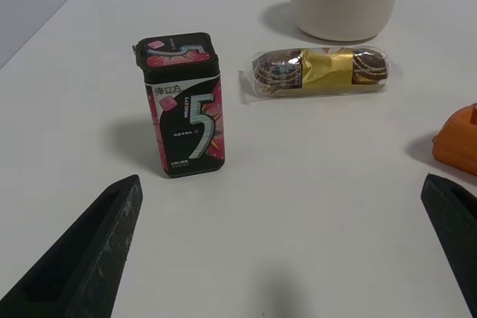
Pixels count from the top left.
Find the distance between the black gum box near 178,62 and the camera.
20.3 centimetres
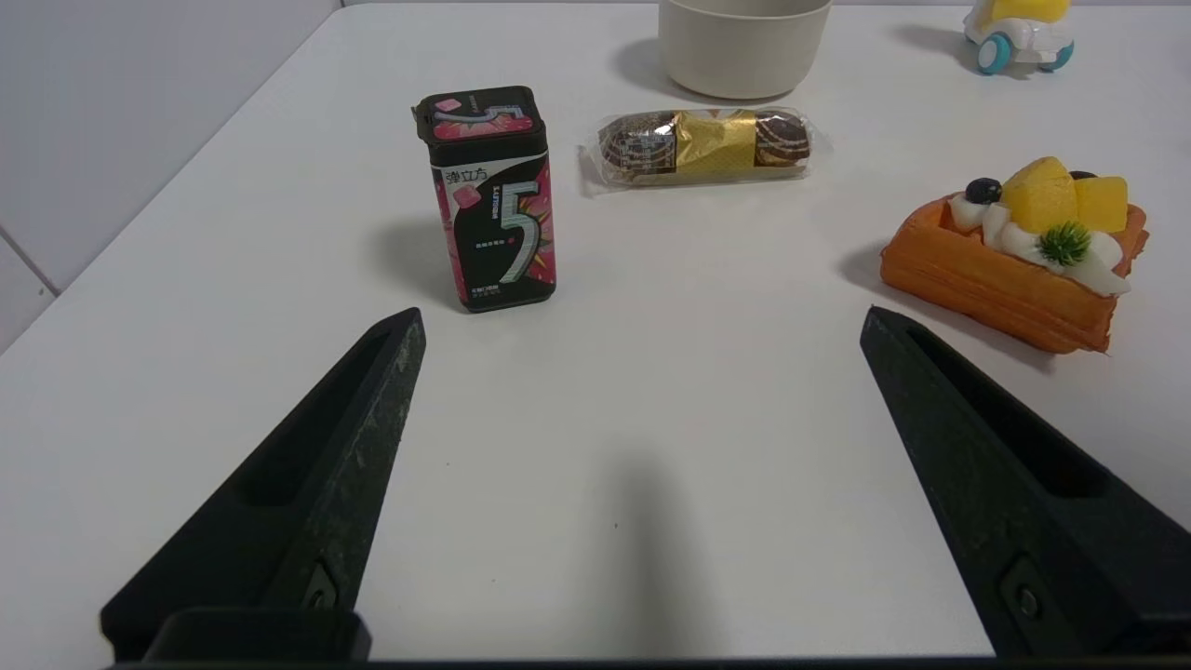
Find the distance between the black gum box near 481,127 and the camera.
20.6 centimetres
